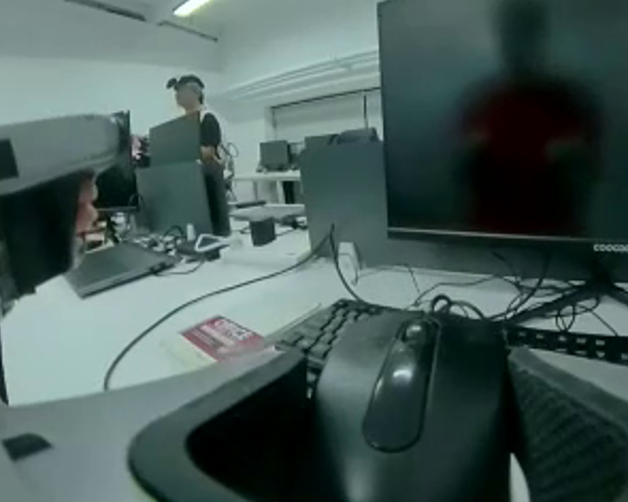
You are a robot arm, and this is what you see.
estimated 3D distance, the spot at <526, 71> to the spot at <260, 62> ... 203 in.
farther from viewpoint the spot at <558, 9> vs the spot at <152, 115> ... The spot at <152, 115>.
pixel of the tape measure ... No tape measure in view.
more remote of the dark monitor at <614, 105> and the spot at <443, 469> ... The dark monitor at <614, 105>.
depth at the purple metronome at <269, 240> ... Purple metronome not visible.
